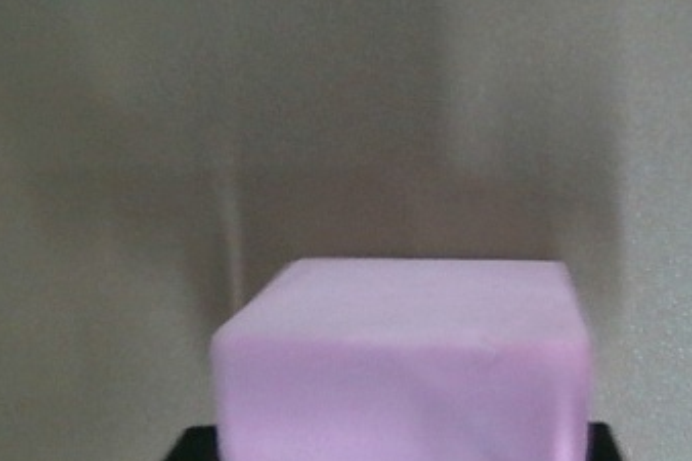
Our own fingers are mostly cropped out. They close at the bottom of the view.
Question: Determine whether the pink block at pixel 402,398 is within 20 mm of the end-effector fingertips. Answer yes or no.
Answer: No.

